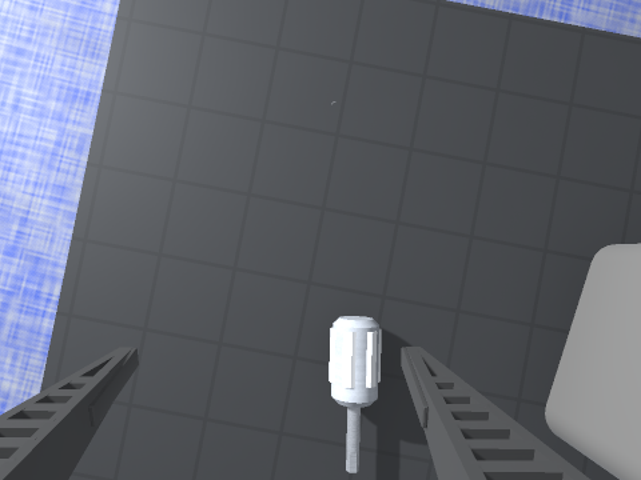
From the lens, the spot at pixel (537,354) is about 25.5 cm away.
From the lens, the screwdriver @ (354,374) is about 22.7 cm away.
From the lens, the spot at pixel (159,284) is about 24.6 cm away.
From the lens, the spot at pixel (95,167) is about 24.6 cm away.
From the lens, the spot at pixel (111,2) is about 25.0 cm away.
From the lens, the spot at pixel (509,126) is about 25.7 cm away.
